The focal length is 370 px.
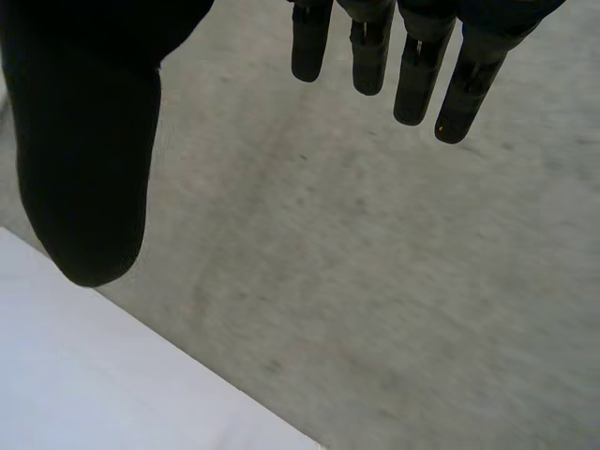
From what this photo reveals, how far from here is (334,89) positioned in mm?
655

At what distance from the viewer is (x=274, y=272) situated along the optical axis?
664 millimetres

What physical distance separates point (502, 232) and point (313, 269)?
12.37 inches

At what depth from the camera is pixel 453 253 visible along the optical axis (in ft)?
1.989

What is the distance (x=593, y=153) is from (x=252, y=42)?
0.605 metres

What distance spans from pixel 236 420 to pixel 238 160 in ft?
1.443

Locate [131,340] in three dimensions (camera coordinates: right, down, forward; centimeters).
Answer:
(-28.6, 20.6, 63.7)

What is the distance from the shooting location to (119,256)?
0.963 ft

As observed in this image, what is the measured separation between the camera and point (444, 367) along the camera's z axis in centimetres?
60.2

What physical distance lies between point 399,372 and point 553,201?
1.218 feet

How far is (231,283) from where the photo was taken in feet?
2.230

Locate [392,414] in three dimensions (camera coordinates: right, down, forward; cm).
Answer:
(16.0, 32.4, 61.5)

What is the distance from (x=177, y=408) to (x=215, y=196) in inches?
14.05

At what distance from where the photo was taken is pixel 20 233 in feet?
2.550

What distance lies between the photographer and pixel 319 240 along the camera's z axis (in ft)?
2.133

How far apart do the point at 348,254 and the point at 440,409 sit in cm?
29.3

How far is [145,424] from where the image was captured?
0.474 m

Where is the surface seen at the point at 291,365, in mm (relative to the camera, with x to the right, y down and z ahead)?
(-10, 253, 652)
